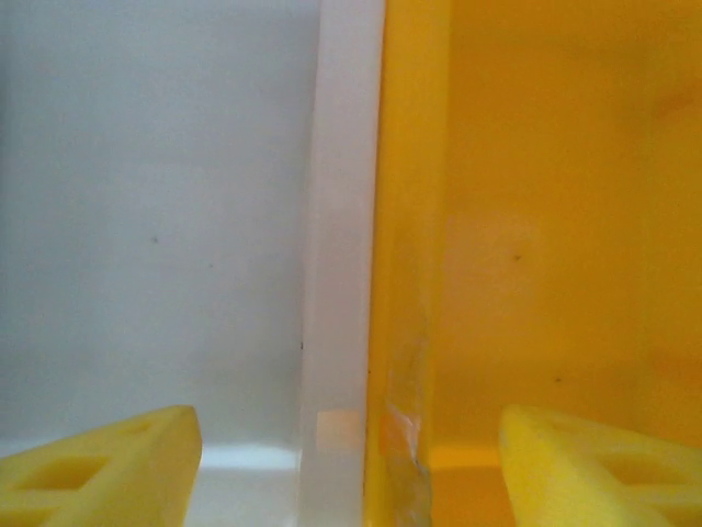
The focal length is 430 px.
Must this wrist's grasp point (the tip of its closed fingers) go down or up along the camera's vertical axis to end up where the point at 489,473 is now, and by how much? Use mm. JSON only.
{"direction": "down", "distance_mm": 35}

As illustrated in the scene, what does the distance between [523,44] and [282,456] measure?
16.2 centimetres

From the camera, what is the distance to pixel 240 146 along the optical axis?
0.464 feet

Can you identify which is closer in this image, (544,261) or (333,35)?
(333,35)

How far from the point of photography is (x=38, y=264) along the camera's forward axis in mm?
134

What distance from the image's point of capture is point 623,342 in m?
0.150

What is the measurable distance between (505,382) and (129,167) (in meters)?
0.143

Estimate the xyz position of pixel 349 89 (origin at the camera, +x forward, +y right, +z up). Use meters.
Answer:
(0.068, 0.001, 0.028)

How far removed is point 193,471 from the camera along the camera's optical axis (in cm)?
9.0

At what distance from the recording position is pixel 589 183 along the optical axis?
150 mm

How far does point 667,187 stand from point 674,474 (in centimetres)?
11.7

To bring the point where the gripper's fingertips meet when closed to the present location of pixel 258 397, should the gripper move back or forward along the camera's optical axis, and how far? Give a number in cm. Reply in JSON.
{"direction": "forward", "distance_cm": 4.7}

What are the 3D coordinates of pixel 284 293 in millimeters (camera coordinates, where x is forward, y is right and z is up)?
(141, -20, -9)

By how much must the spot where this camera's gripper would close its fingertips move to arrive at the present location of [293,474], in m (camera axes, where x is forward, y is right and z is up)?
(0.048, -0.018, -0.034)

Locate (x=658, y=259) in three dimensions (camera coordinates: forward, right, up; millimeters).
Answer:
(147, 109, 2)

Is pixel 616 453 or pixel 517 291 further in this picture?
pixel 517 291

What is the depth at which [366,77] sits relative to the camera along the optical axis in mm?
68

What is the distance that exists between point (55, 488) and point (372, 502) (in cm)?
5.2

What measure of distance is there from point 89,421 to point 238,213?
81 millimetres

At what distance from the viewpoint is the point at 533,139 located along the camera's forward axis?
14.8 cm

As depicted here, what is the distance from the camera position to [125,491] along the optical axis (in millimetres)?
64

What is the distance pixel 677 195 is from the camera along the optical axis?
0.141 m

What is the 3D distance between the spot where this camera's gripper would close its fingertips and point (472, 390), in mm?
67

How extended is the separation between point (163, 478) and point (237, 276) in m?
0.072
